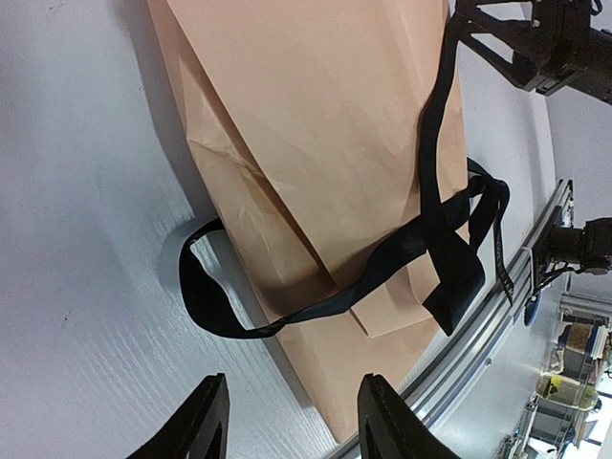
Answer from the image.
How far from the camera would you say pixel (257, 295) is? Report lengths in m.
approximately 0.151 m
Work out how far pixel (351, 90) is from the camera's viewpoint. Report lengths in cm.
approximately 15.3 cm
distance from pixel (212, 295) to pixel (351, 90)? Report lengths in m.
approximately 0.119 m
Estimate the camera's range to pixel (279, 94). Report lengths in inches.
approximately 5.0 in
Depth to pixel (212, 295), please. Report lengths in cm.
approximately 13.7 cm
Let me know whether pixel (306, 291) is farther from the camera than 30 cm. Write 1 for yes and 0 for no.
0
